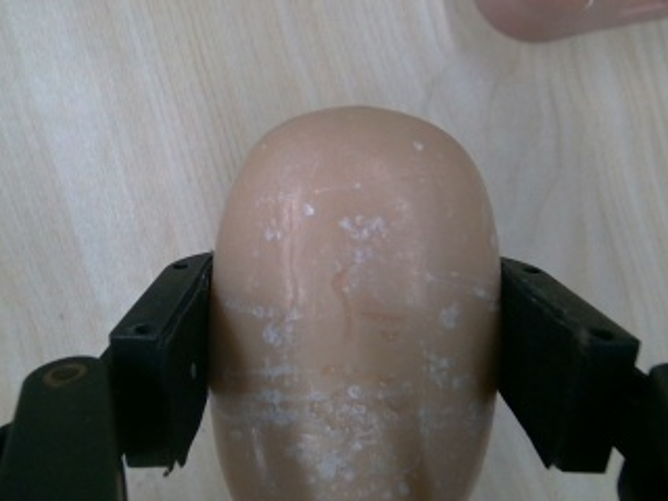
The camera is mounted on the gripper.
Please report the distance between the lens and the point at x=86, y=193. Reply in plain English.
Looks like 13.2 cm.
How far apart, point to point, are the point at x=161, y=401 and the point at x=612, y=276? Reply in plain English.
It comes to 14.3 cm.
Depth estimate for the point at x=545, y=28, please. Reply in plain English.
I'd estimate 14.0 cm.
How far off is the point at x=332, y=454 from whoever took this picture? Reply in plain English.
6.8 cm or so.
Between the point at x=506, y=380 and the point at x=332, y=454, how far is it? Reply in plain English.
I'd say 3.5 cm.
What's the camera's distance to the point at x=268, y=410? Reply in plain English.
Estimated at 7.1 cm.
